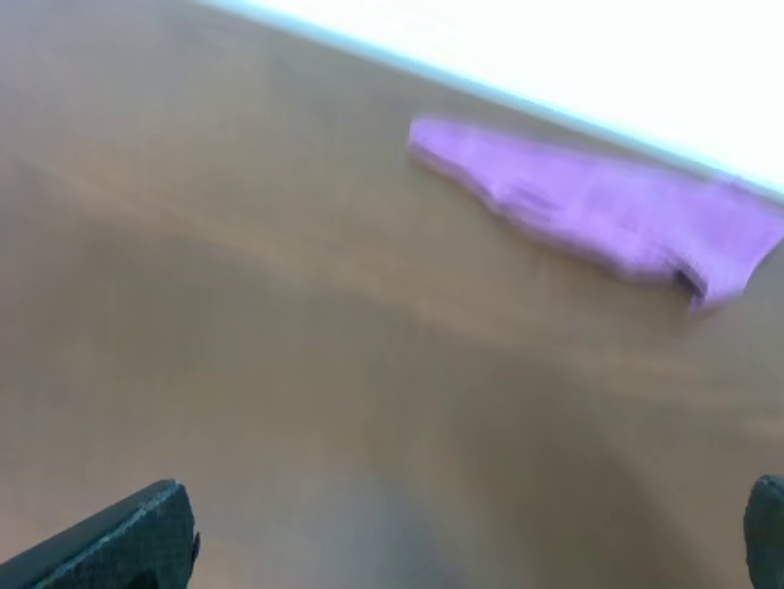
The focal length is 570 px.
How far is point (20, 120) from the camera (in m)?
0.372
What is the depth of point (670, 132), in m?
0.588
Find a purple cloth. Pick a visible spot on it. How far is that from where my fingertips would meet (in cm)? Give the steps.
Where the fingertips would meet: pixel (459, 523), depth ≈ 9.5 cm
Purple cloth: pixel (631, 213), depth ≈ 47.1 cm
Forward = object depth − fingertip depth = 47.1 − 9.5 = 37.6 cm
Right of the fingertips ≈ 14.2 cm
Down from the fingertips ≈ -11.8 cm
Total distance = √(forward² + right² + down²) = √(37.6² + 14.2² + (-11.8)²) = 41.9 cm
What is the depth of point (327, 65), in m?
0.546
